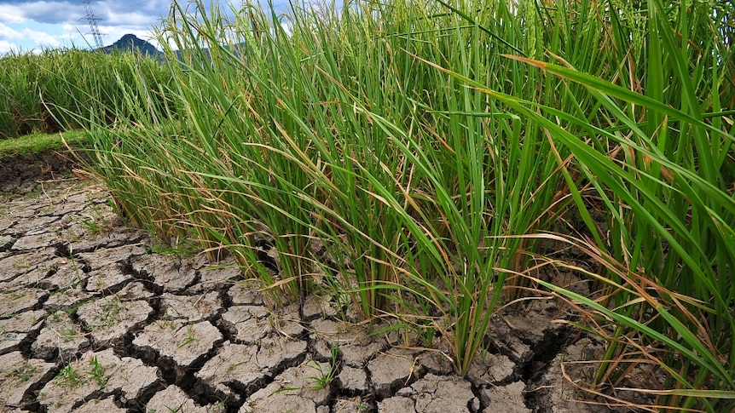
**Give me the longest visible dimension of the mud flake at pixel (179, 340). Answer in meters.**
~0.170 meters

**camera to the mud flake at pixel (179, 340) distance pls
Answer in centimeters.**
~114.5 centimeters

